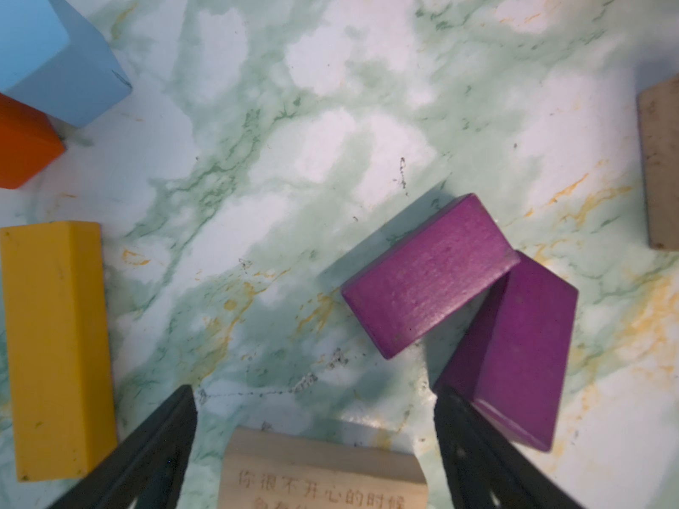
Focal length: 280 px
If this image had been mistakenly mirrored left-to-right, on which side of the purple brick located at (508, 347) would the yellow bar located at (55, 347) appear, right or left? right
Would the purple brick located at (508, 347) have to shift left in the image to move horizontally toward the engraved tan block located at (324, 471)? yes
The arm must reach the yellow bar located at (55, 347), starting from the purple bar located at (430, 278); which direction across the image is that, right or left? left
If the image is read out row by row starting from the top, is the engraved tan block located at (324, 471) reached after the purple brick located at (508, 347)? yes
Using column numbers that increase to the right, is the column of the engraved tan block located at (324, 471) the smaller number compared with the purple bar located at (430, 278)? yes
